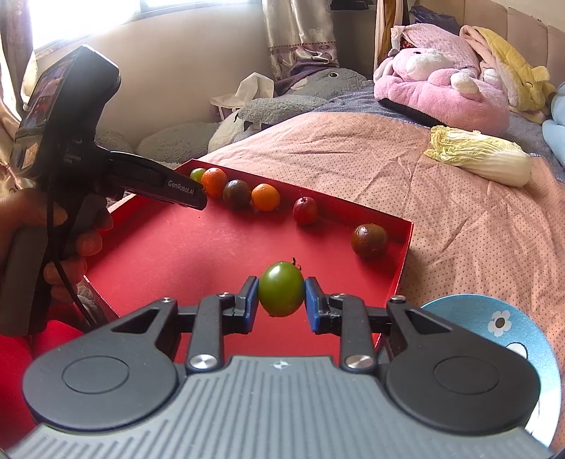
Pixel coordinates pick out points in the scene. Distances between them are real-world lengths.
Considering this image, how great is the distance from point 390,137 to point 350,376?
1.661 ft

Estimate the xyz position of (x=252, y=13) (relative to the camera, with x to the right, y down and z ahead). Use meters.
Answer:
(-0.172, -1.212, 1.179)

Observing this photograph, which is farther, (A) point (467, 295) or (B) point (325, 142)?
(B) point (325, 142)

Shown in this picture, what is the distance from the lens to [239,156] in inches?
17.62

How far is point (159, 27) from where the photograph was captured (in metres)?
0.89

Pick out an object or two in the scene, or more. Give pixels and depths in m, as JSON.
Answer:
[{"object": "pink plush", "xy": [445, 88], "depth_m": 0.443}, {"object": "pale yellow-white cabbage", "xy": [480, 161], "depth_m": 0.345}, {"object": "light blue flowered plate", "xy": [494, 318], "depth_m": 0.180}]

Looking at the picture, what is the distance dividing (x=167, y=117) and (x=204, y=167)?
96.7cm

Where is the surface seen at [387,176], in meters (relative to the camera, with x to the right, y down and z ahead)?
(0.161, -0.069, 0.377)

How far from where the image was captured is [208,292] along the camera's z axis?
24.4cm

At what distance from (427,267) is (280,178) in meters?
0.24

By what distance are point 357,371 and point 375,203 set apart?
30.5 cm

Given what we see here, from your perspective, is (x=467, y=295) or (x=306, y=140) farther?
(x=306, y=140)

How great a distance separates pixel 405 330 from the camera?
0.07 metres

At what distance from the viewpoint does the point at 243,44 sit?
1257 millimetres

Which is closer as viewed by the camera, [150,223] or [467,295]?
[467,295]

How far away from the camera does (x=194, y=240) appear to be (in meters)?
0.30

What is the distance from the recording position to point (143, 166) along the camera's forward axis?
14.6 centimetres

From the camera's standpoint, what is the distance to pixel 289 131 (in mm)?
499
